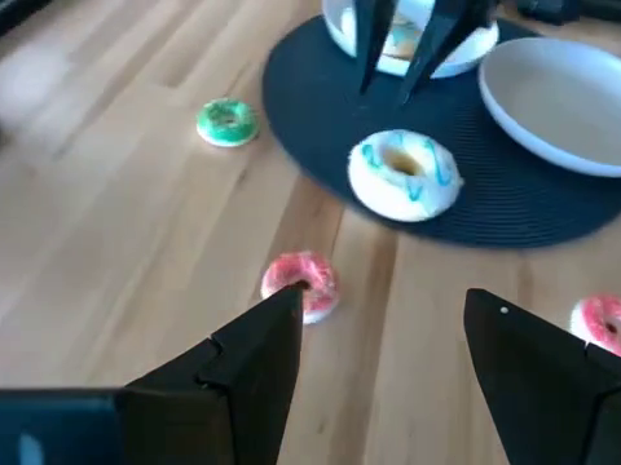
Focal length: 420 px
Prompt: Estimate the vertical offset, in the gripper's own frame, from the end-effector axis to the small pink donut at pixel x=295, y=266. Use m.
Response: Move 0.055 m down.

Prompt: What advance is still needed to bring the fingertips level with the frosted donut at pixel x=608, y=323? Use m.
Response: 0.142 m.

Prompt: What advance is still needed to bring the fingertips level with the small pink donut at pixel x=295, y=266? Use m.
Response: 0.151 m.

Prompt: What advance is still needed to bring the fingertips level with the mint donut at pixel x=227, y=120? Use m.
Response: 0.260 m.

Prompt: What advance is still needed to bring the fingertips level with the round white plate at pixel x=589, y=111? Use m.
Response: 0.352 m.

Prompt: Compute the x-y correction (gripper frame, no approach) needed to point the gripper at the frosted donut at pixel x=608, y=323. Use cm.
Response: Go 15.7 cm right and 9.2 cm down.

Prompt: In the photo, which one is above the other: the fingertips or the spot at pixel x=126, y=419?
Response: The fingertips appear above the spot at pixel x=126, y=419 in the photo.

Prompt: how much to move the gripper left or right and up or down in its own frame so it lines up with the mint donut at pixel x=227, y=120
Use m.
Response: It's 0.116 m left and 0.028 m up in the gripper's frame.

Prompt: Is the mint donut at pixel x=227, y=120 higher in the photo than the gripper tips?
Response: Yes.

